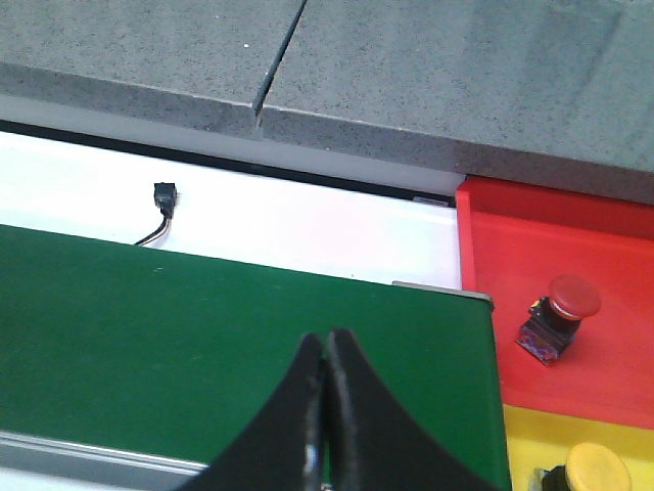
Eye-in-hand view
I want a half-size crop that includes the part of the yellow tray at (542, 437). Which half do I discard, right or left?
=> left
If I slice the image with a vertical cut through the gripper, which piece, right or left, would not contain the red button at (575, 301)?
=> left
